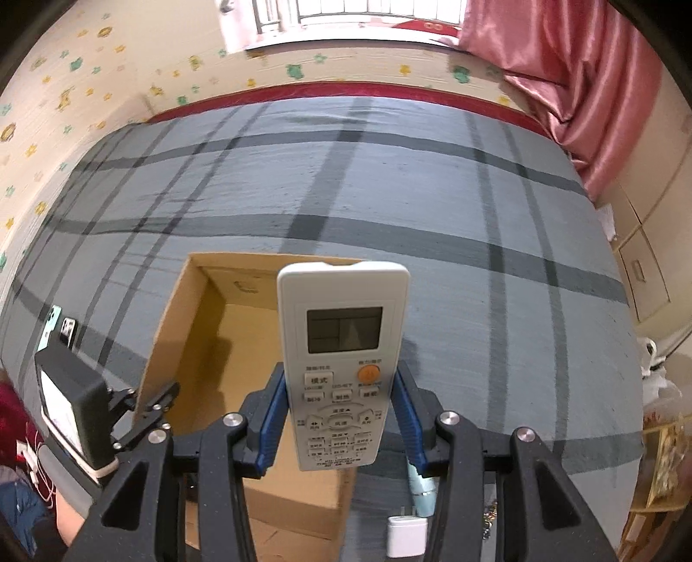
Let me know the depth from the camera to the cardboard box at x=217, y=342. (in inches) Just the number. 13.1
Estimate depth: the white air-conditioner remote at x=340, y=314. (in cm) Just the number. 9.5
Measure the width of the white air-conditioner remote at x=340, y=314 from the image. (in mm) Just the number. 45
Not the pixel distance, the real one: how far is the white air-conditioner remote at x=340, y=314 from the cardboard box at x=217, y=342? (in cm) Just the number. 29.7
